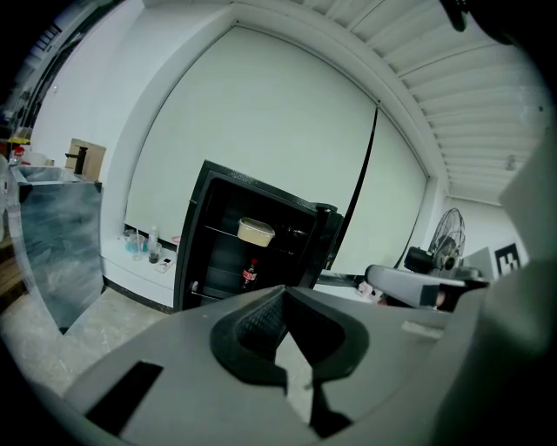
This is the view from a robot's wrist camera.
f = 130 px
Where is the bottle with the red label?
In the black shelf unit, below the tub.
So how far away from us is the red label at x=251, y=273 in this picture? Answer in millimetres. Tell me briefly.
About 548 millimeters.
For this image, determine the depth of the point at x=353, y=154. Answer in millimetres. Tell me briefly.
1053 millimeters or so.
Judging from the image, how far is the point at x=353, y=154 from the point at x=277, y=137? Answer in millimetres. Tell me briefly.
About 740 millimeters apart.
Distance of the point at x=397, y=181 from camera < 700 millimeters?
No.
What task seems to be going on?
The robot seems to be approaching a black shelf unit, perhaps to pick up or place an item.
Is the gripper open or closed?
The gripper looks open, with nothing held in it.
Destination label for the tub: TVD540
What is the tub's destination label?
The tub's destination label is TVD540.
